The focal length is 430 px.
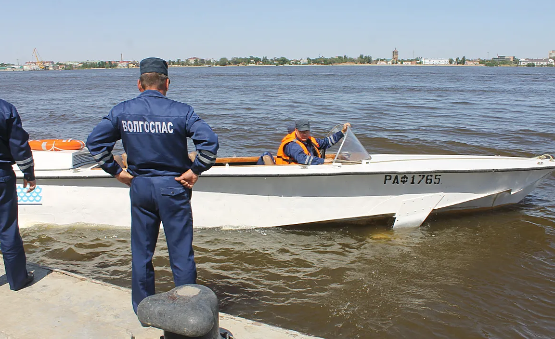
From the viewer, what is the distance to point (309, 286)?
15.5 ft

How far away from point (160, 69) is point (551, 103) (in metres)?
24.6

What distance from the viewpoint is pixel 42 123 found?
55.5 ft

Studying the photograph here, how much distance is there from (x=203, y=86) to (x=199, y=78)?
18524mm

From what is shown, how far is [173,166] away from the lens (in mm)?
2857

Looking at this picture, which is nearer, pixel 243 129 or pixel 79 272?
pixel 79 272

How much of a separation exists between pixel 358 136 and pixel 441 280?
352 inches

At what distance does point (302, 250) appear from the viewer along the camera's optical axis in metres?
5.59

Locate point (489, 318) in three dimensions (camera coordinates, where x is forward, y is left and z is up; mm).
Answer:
(4187, -2057, -1441)

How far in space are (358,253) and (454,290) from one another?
1222 mm

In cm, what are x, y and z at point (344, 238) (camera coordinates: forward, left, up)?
(588, -92, -94)

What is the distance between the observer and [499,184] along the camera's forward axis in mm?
5989

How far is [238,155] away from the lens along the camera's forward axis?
36.6 feet

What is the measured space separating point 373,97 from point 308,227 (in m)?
21.7

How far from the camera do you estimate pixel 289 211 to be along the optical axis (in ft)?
19.0

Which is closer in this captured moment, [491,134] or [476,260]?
[476,260]

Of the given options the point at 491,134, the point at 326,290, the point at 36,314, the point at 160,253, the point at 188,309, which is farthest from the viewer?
the point at 491,134

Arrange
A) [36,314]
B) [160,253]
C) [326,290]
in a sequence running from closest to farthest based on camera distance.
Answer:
[36,314], [326,290], [160,253]

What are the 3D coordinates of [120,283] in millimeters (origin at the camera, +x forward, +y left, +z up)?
(4758, 1721, -1248)

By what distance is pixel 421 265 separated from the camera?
5.20m

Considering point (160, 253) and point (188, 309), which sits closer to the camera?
point (188, 309)

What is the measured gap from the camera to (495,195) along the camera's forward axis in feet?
20.2

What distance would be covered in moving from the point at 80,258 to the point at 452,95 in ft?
87.8
